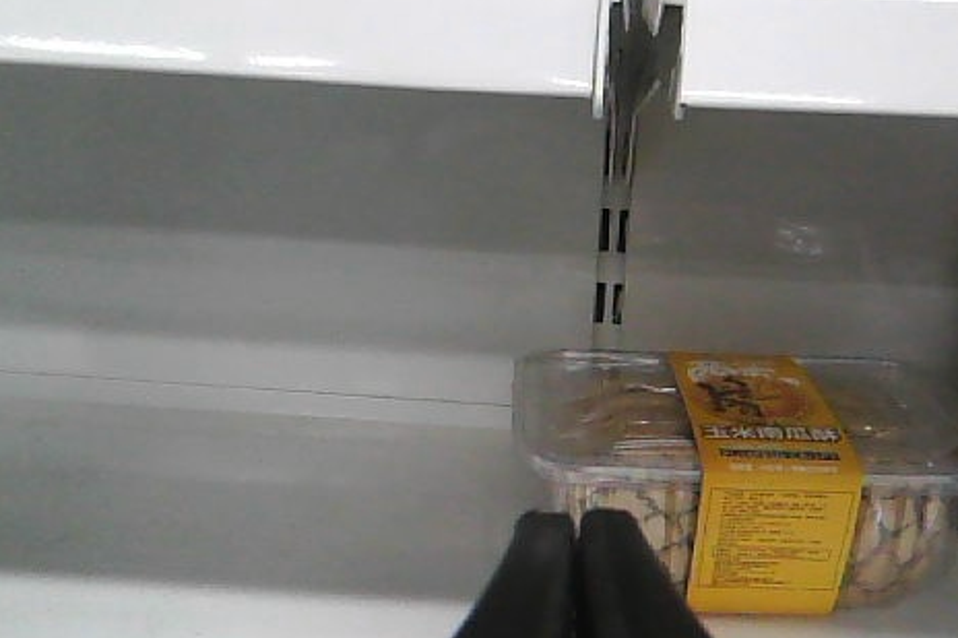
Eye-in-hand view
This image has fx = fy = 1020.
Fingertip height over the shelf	229mm
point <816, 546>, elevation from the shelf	50mm
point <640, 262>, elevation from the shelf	121mm
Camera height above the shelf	298mm
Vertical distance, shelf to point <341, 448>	0mm
